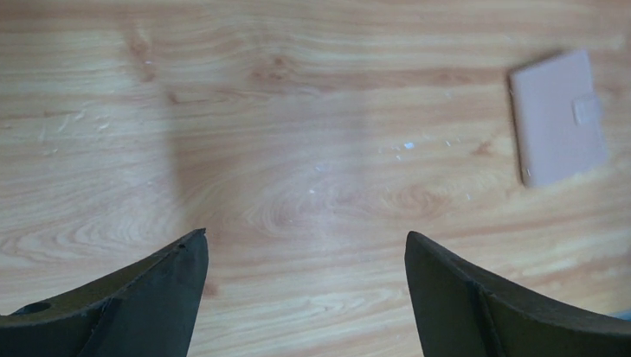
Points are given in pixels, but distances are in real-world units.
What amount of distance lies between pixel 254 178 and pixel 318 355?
16.3 cm

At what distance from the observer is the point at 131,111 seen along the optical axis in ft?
0.81

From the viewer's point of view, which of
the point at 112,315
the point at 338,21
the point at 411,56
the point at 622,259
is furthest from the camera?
the point at 622,259

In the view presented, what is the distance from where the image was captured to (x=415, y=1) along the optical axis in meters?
0.30

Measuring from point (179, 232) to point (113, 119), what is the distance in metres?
0.09

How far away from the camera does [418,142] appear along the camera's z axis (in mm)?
315

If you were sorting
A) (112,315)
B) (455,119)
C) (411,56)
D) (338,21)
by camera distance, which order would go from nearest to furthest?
(112,315) < (338,21) < (411,56) < (455,119)

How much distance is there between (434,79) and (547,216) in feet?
0.61

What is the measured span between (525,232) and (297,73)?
0.27 meters

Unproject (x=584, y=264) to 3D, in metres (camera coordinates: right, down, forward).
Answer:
(0.286, 0.092, 0.395)

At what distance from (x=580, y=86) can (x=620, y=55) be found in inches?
3.21

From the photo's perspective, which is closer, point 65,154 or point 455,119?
point 65,154

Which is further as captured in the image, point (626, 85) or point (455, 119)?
point (626, 85)

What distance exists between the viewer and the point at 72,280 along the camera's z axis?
249mm

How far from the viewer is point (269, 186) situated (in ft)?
0.93

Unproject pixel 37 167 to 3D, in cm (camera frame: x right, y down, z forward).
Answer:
(-17.8, -0.7, 23.4)

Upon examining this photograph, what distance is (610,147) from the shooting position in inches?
15.07

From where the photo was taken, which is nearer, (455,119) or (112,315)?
(112,315)

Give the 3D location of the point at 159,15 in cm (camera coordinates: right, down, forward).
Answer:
(-10.2, -10.7, 24.5)

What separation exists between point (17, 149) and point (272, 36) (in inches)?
7.12

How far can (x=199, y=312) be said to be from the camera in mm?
278

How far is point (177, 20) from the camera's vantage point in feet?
0.82

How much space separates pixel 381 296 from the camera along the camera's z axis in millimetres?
325
